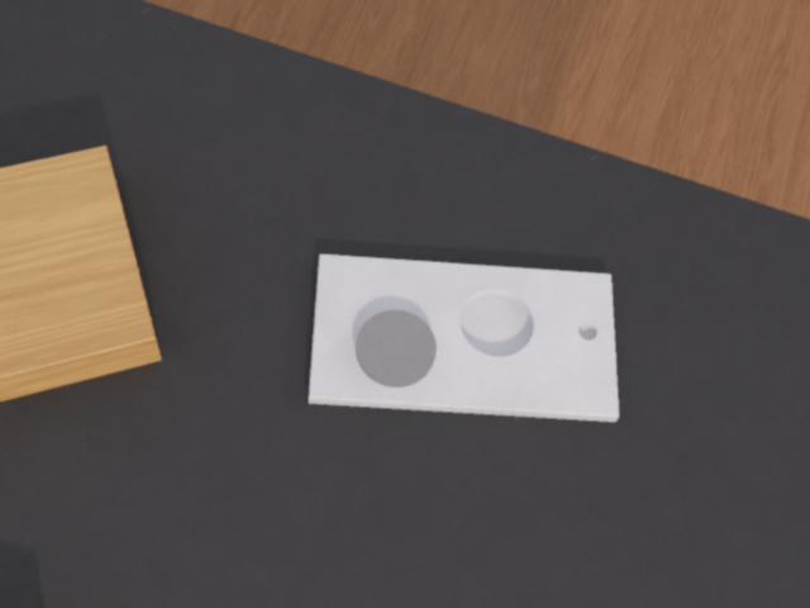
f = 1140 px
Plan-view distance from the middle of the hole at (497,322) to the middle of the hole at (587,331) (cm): 5.2
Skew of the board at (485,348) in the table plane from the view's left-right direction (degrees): 2
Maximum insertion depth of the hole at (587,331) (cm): 0.5
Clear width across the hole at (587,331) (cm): 1.1
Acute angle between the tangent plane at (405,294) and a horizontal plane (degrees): 0
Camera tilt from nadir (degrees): 27
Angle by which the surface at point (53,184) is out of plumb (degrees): 90
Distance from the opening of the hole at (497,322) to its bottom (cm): 0.7
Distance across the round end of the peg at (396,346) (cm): 4.5
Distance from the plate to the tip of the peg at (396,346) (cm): 0.6
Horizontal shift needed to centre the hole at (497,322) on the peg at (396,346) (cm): 6.1
